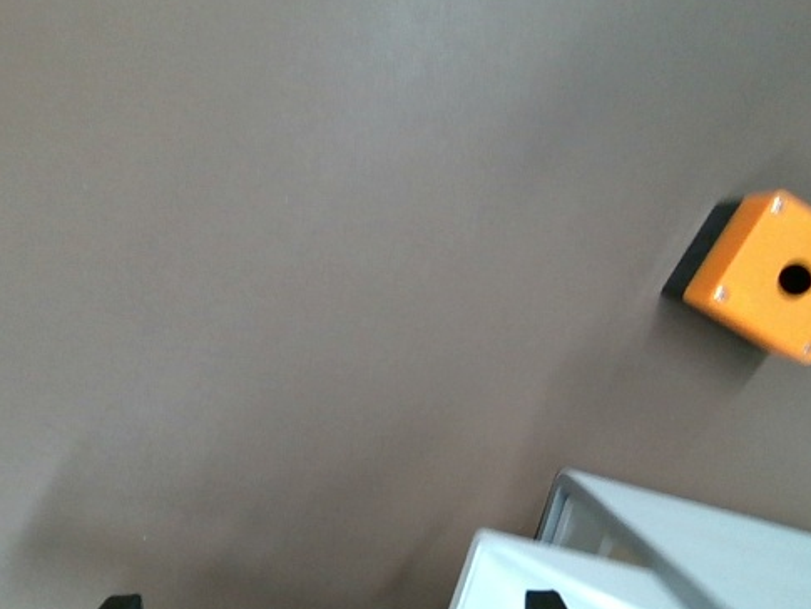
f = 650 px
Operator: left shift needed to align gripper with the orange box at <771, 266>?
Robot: no
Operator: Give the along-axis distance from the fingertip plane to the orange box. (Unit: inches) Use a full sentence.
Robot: The approach depth from the fingertips to the orange box is about 8.6 in.
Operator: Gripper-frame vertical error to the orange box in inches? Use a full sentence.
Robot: Seen from the wrist camera, the orange box sits off the gripper axis vertically, at 3.7 in up.
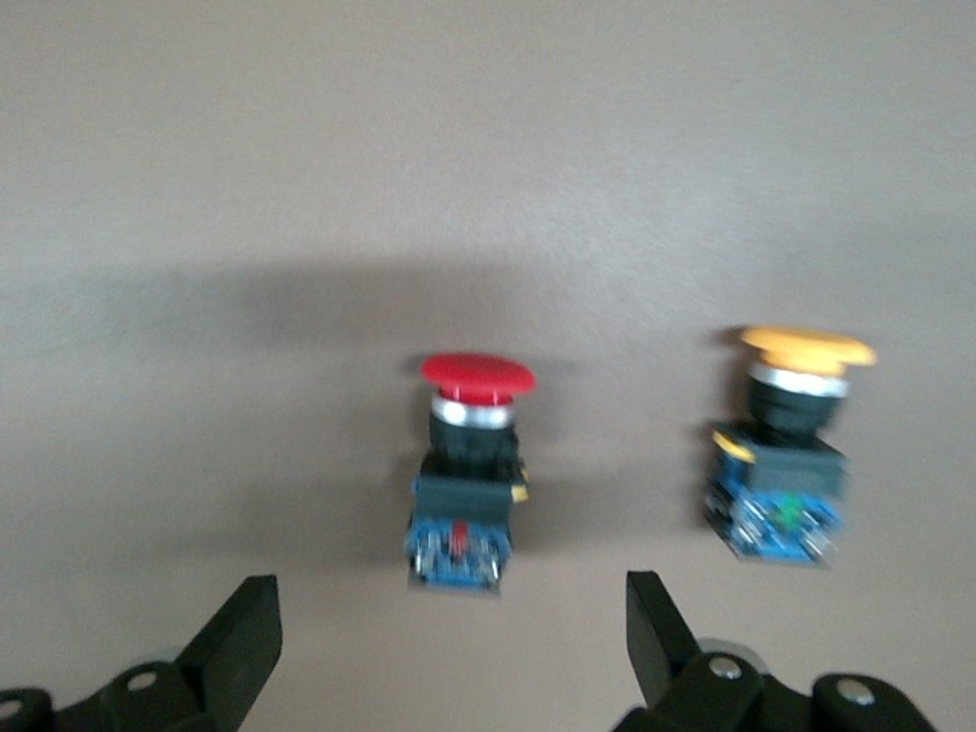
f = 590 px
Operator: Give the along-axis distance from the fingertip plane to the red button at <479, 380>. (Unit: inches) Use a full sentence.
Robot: The approach depth from the fingertips to the red button at <479, 380> is about 1.3 in.
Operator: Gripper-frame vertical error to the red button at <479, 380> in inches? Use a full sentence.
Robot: Seen from the wrist camera, the red button at <479, 380> sits off the gripper axis vertically, at 2.1 in up.
